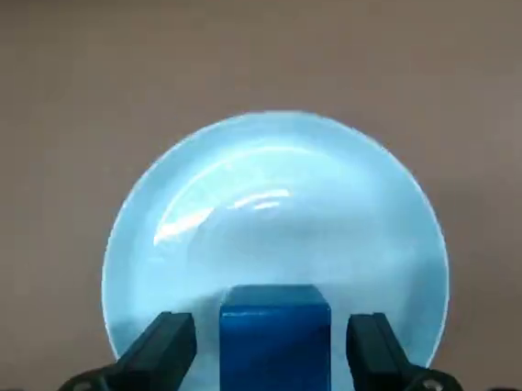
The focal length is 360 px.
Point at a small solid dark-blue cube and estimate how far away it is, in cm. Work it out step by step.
Pixel: (276, 350)
Edge pixels: (219, 350), (329, 350)
Apparent span = 329 - 219 = 110 px
Actual span: about 4.8 cm
Distance = focal length * actual span / apparent span = 360 * 4.8 / 110 = 15.7 cm
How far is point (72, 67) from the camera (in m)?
0.20
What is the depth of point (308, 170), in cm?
20.5
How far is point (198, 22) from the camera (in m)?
0.21
